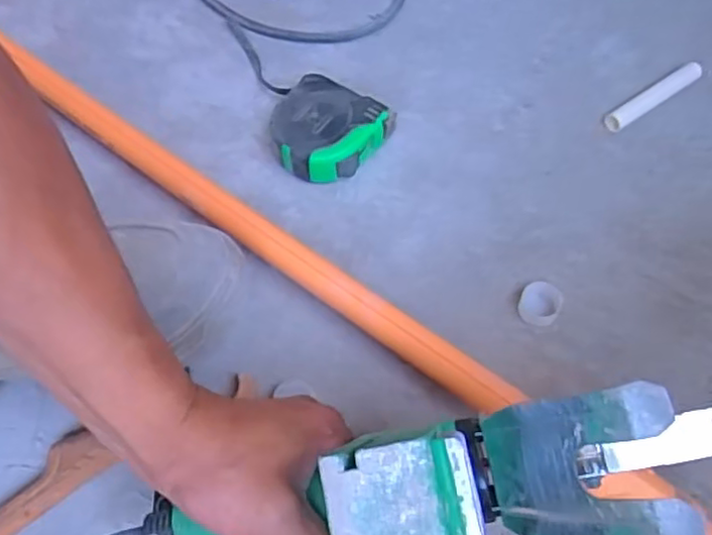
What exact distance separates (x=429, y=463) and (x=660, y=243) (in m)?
0.329

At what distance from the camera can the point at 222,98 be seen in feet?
1.913

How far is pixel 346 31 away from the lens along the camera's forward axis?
612 millimetres

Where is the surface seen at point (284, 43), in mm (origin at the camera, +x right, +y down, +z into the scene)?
(-64, -202, 612)

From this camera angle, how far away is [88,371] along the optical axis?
0.297 meters

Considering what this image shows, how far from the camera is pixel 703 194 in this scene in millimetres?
519

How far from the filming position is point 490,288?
490 millimetres

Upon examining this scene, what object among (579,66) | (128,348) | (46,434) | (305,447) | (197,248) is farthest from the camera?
(579,66)

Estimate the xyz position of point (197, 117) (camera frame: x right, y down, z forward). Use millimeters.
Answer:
(-136, -129, 580)

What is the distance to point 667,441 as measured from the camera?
0.936 ft

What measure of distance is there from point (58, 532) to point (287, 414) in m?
0.192

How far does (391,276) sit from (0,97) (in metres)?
0.302

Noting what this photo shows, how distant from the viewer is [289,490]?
314mm

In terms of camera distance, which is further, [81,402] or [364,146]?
[364,146]

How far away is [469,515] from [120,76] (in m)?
0.502

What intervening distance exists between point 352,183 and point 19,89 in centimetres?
29.8

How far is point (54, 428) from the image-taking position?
460mm

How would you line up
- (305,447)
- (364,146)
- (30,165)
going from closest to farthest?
(30,165) < (305,447) < (364,146)

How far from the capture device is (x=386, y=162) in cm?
54.5

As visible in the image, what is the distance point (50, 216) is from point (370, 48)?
397mm

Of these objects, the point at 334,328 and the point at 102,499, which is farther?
the point at 334,328

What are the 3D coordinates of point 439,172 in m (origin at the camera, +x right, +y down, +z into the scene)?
(0.066, -0.076, 0.537)

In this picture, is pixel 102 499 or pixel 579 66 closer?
pixel 102 499
